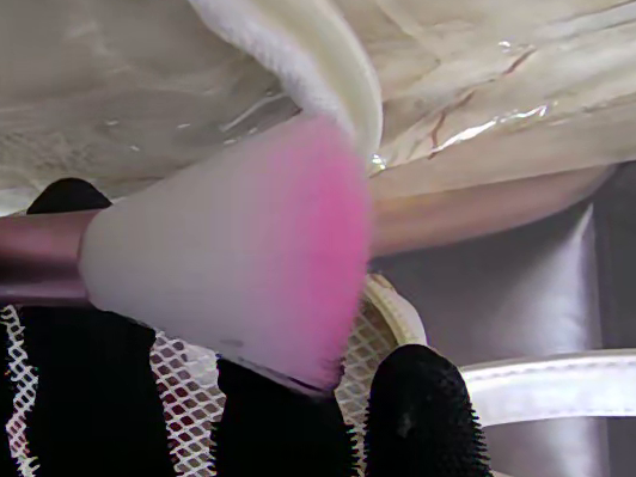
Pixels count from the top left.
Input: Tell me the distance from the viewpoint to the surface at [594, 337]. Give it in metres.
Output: I'd say 0.439 metres.
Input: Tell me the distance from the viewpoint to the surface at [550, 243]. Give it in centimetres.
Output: The camera is 45.9 centimetres from the surface at [550, 243].
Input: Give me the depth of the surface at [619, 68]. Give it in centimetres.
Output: The surface at [619, 68] sits about 18.1 centimetres away.
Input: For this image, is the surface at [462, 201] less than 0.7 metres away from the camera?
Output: yes
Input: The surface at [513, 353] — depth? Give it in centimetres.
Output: About 45.3 centimetres.
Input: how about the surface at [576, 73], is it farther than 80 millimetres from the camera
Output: yes
